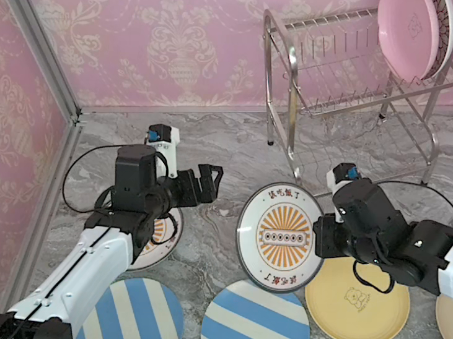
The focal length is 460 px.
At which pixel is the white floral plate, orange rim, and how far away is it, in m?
(447, 11), 0.767 m
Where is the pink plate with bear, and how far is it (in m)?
(400, 17), 0.889 m
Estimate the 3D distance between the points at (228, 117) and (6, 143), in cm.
51.9
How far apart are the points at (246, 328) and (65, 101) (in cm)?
77.3
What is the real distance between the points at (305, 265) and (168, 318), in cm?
29.0
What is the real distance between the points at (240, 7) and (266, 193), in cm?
43.9
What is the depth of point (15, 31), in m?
1.034
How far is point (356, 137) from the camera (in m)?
1.182
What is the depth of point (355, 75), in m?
1.177
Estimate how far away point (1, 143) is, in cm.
96.6
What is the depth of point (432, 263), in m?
0.545
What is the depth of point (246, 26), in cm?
106.7
